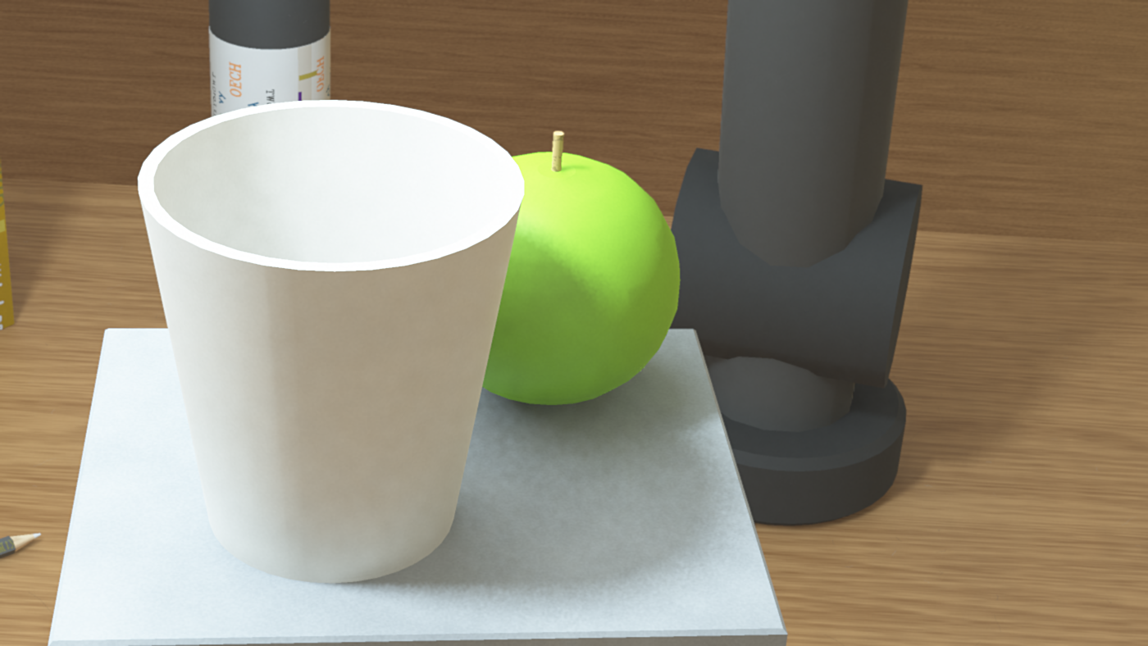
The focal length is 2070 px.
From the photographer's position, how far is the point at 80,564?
0.47 m

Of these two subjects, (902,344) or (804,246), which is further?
(902,344)

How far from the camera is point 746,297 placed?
33.58 inches

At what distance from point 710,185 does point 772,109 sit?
0.07 m

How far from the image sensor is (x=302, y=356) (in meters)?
0.43

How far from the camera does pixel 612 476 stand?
0.52 meters

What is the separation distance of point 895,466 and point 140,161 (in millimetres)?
1769

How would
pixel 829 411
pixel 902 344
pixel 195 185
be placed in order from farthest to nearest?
pixel 902 344 > pixel 829 411 > pixel 195 185

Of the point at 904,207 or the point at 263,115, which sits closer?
the point at 263,115

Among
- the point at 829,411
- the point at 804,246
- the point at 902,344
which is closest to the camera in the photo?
the point at 804,246

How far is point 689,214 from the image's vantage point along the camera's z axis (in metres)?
0.86

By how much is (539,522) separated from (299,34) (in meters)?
0.57

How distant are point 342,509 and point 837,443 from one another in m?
0.46

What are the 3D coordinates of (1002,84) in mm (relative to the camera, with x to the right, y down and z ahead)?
(600, -335, 2904)

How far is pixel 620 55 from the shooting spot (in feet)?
9.55

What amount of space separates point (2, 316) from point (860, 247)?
41.6 cm

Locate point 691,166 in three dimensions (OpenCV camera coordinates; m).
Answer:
(0.049, -0.065, 0.869)

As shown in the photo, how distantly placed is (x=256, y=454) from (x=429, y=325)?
2.00 inches

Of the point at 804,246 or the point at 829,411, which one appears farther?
the point at 829,411

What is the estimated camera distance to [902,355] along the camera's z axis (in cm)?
102.4

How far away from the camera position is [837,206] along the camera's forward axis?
0.83 m

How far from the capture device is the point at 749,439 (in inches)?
34.84

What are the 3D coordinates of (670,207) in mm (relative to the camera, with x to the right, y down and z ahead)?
(116, -139, 2506)
